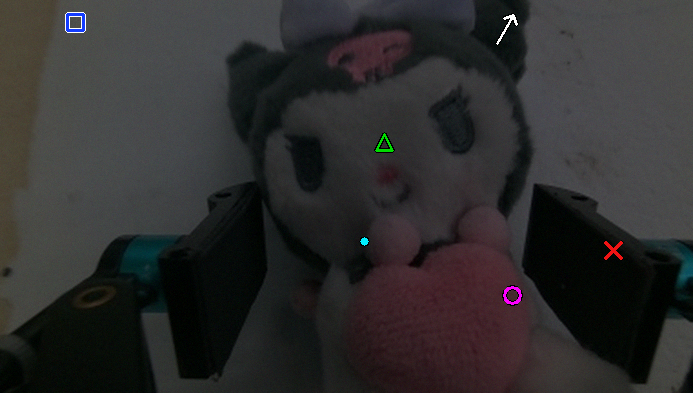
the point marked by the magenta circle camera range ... 60 mm
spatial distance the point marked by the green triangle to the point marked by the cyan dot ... 18 mm
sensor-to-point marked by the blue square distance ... 161 mm
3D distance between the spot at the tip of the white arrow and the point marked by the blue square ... 167 mm
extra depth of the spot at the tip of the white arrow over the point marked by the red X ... 41 mm
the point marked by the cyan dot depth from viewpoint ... 72 mm
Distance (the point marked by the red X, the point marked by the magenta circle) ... 23 mm
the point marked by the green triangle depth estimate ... 71 mm
